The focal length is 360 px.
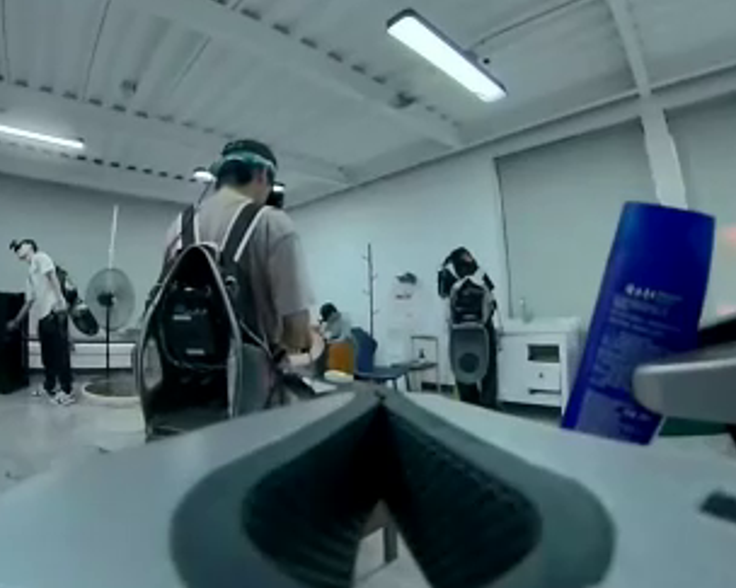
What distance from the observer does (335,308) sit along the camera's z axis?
479.3 cm

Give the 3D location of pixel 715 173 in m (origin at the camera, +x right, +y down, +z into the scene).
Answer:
(2.987, -0.883, 2.263)

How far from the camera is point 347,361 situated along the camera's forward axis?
4370 mm

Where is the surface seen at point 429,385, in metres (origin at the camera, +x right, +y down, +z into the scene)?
(0.678, 1.040, 4.098)

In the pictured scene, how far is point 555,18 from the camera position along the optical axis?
1.856m

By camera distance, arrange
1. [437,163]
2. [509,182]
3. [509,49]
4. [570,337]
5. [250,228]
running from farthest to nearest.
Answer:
[437,163], [509,182], [570,337], [509,49], [250,228]

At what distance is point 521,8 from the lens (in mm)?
1797

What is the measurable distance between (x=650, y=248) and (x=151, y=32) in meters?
3.030

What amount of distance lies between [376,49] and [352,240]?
3011 millimetres

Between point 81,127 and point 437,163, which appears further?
point 437,163

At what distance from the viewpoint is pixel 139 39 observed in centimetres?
199.0

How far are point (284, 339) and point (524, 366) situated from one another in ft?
8.438

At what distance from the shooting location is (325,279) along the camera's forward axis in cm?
542.7

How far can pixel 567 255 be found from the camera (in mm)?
3268

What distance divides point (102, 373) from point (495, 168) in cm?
557.9

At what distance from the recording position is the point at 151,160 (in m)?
3.987

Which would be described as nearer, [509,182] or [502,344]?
[502,344]

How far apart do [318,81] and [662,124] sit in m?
3.032

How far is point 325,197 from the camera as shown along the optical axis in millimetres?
5535

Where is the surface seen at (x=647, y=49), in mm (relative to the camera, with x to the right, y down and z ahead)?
(2295, -1874, 2052)

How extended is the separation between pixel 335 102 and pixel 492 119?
167.3 cm

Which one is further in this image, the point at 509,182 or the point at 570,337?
the point at 509,182

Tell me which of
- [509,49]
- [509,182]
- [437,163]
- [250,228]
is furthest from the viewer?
[437,163]
